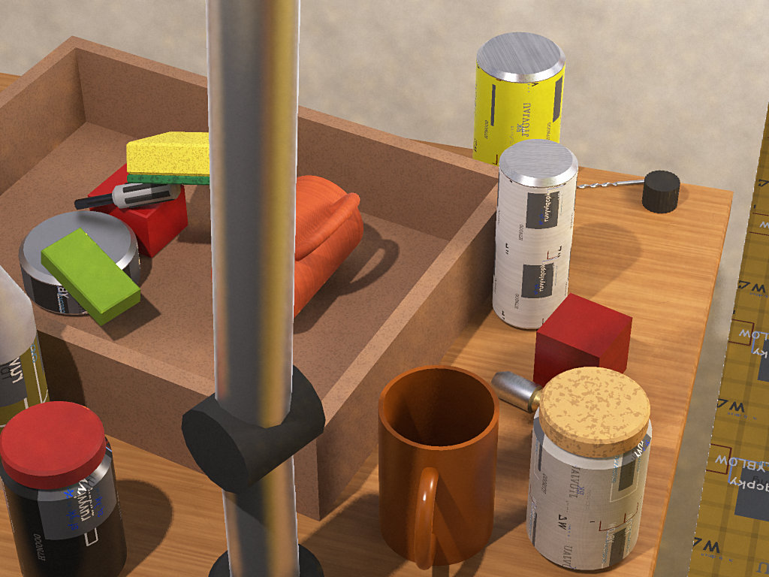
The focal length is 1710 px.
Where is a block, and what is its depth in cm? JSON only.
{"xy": [90, 276], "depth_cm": 118.1}
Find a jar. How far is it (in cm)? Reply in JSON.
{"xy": [588, 468], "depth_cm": 98.1}
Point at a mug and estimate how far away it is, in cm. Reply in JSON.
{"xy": [437, 474], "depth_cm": 99.1}
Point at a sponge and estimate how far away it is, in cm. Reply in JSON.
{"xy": [170, 159], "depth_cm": 117.5}
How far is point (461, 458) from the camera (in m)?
0.99
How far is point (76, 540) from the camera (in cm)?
99.2
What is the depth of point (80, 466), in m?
0.96
